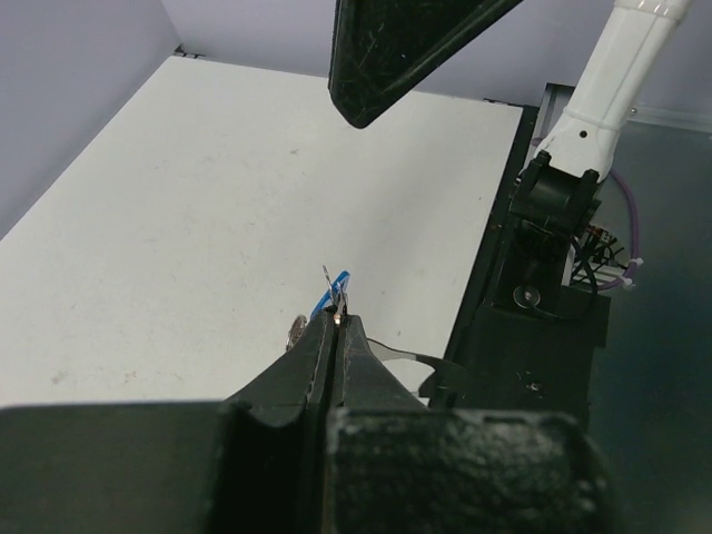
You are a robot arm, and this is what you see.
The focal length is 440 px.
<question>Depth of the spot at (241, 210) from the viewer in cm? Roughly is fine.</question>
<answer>Depth: 65 cm.</answer>
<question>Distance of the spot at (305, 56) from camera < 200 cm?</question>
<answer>Yes.</answer>
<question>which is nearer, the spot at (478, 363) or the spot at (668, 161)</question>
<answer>The spot at (478, 363) is in front.</answer>
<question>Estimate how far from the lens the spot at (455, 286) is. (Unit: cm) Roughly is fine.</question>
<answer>Estimated at 54 cm.</answer>
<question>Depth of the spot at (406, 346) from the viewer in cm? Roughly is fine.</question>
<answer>The spot at (406, 346) sits about 51 cm away.</answer>
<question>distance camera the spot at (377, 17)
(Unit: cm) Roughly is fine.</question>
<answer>It's about 11 cm away.</answer>
